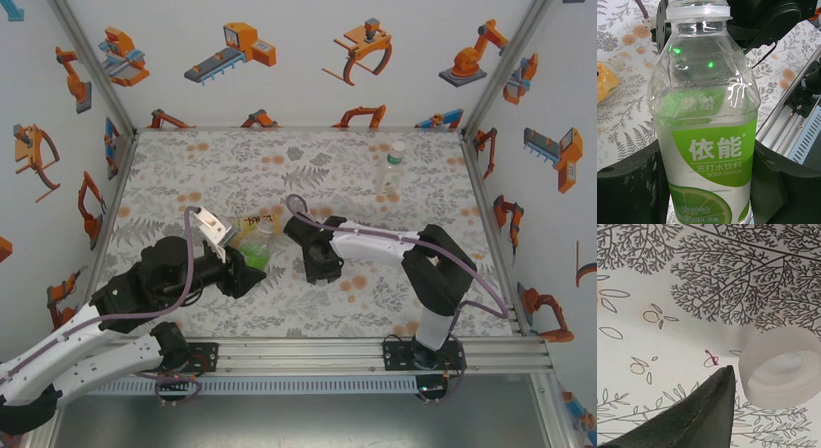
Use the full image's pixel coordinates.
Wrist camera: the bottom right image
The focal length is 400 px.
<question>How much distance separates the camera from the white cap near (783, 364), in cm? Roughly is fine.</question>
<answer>About 14 centimeters from the camera.</answer>
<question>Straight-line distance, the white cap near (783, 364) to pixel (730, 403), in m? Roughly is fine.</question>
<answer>Just about 0.02 meters.</answer>
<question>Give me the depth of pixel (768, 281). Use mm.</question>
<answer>134 millimeters, roughly.</answer>
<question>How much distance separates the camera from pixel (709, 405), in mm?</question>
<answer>107 millimeters or so.</answer>
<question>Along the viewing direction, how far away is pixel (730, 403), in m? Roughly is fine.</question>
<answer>Roughly 0.13 meters from the viewpoint.</answer>
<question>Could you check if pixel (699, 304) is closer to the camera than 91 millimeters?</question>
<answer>No</answer>
